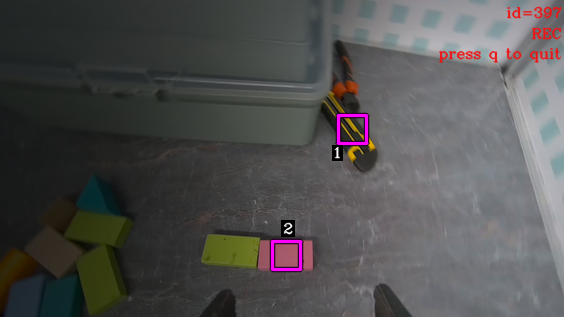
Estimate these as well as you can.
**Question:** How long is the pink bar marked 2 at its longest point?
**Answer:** 6.1 cm.

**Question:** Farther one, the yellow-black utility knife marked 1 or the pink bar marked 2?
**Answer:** The yellow-black utility knife.

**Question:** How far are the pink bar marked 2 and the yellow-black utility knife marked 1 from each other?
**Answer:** 18.9 cm.

